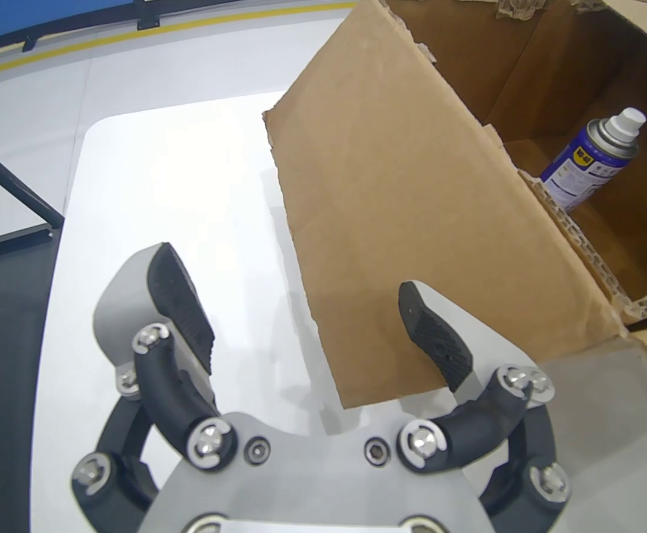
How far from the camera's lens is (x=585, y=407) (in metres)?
0.211

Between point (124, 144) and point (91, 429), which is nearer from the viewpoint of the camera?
point (91, 429)

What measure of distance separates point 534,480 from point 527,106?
361 mm

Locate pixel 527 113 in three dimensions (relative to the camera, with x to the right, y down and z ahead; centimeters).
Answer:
(22.6, -16.9, 30.0)

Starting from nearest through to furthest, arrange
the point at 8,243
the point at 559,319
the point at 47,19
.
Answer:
1. the point at 559,319
2. the point at 8,243
3. the point at 47,19

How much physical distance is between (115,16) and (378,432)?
248.3 cm

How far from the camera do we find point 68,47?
4.778 feet

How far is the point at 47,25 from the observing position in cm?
141.6

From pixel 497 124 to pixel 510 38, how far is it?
97 mm

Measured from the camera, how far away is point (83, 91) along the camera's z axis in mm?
1271

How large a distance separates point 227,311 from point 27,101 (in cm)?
191.0

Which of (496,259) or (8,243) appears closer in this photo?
(496,259)

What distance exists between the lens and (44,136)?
3.693ft

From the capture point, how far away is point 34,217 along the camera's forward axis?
0.932 metres

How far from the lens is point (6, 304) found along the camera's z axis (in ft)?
1.418

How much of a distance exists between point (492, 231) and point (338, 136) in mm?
110

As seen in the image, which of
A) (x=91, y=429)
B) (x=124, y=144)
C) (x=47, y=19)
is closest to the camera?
(x=91, y=429)

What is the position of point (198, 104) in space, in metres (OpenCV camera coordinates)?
(-0.161, -0.208, 0.345)

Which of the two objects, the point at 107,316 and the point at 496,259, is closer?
the point at 107,316

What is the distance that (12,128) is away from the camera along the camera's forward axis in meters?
1.143

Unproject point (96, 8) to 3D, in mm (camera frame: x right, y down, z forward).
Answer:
(-1338, -1516, 1436)

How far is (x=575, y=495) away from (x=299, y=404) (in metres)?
0.203

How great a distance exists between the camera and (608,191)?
0.283 meters
